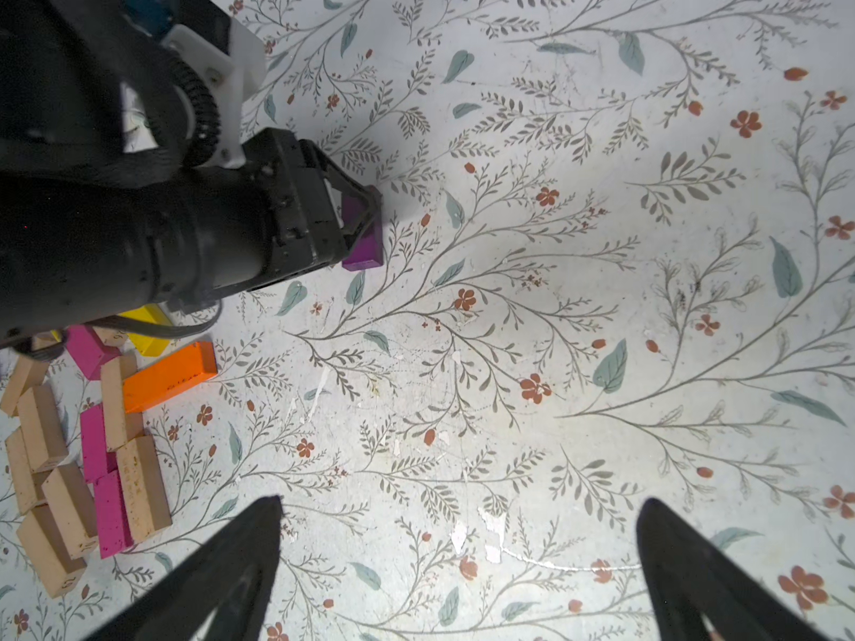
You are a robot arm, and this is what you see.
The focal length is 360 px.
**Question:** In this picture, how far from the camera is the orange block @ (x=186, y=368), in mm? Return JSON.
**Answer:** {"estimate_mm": 305}

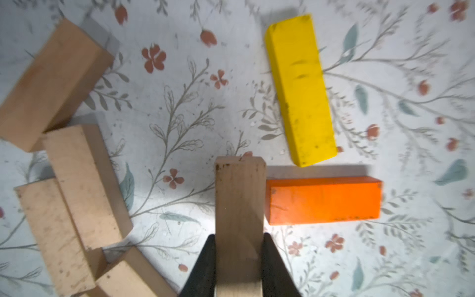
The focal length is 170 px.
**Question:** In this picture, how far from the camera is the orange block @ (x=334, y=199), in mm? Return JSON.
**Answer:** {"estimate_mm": 123}

